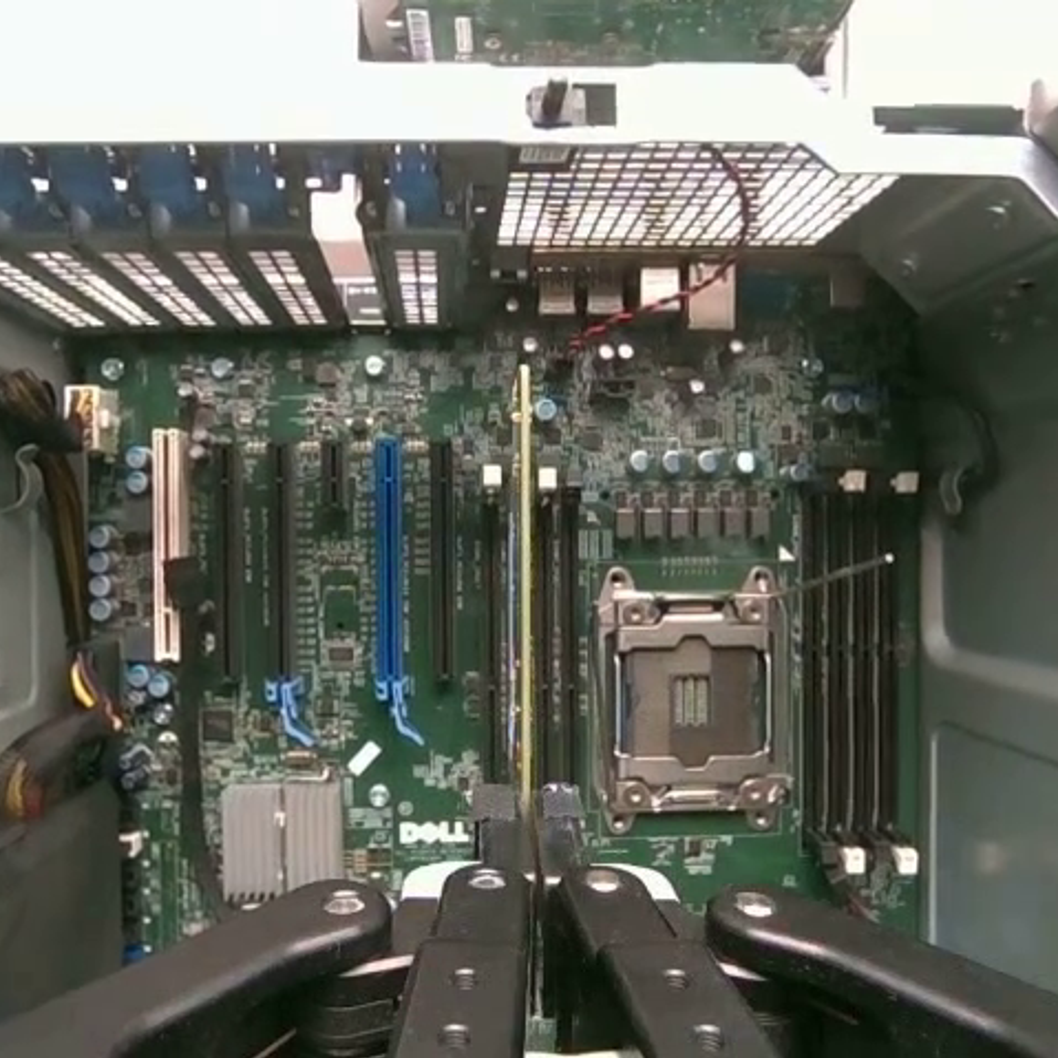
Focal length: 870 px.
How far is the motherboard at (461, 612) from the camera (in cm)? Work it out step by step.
Physical span ~ 31.8 cm
Endpoints: (94, 623), (911, 600)
Span in pixels = sqrt((911 - 94)**2 + (623 - 600)**2) = 817 px
Depth = focal length * physical span / span in pixels = 870 * 31.8 / 817 = 33.9 cm
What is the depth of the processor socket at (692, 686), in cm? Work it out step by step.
Physical span ~ 8.4 cm
Endpoints: (691, 594), (694, 812)
Span in pixels = sqrt((694 - 691)**2 + (812 - 594)**2) = 218 px
Depth = focal length * physical span / span in pixels = 870 * 8.4 / 218 = 33.5 cm
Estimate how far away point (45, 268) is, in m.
0.25
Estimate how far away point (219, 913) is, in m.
0.33
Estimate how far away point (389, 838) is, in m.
0.34
